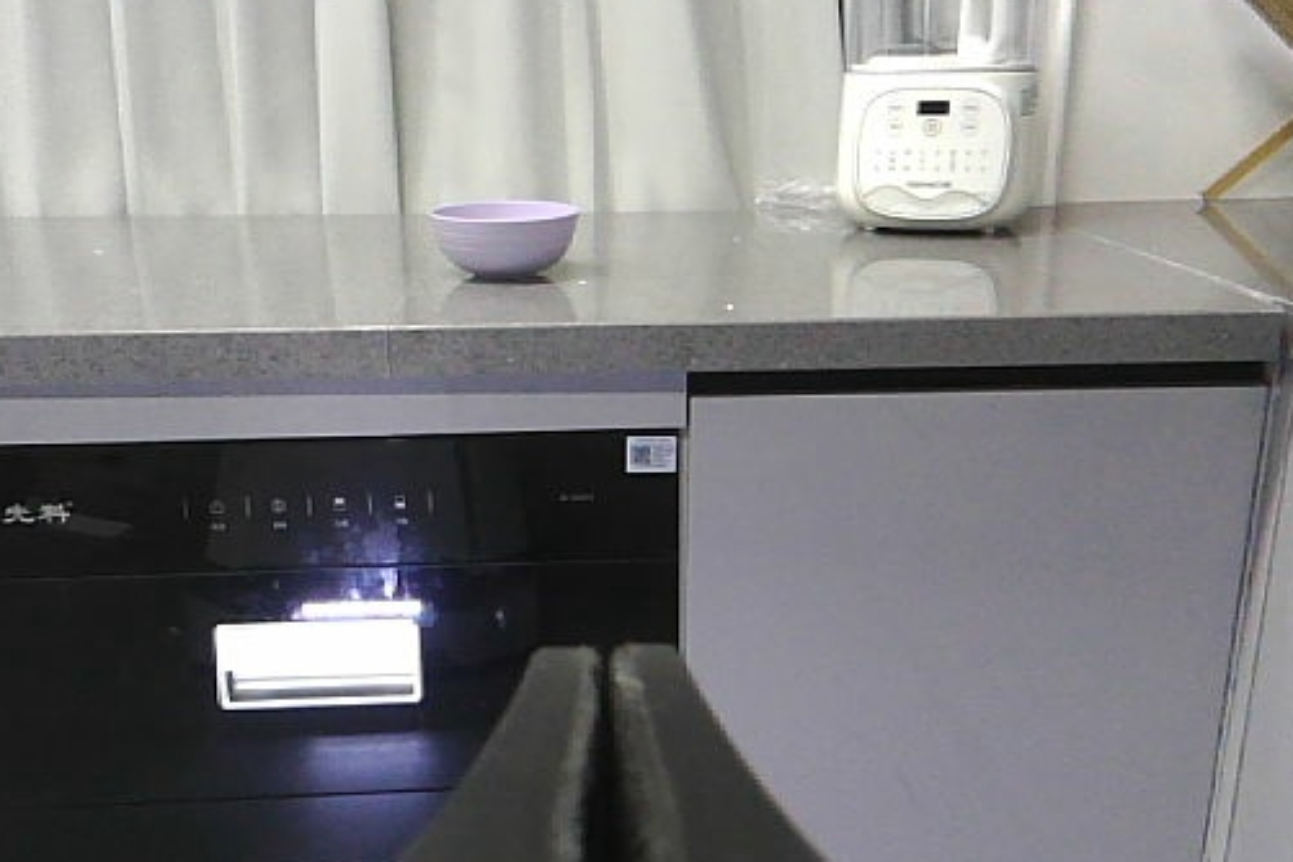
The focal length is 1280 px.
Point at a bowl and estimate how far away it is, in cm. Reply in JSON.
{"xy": [496, 241], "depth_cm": 108.5}
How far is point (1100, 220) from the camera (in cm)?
142.8
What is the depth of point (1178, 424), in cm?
100.9
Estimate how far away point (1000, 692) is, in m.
1.08
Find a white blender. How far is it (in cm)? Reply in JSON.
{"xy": [938, 127], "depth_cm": 129.3}
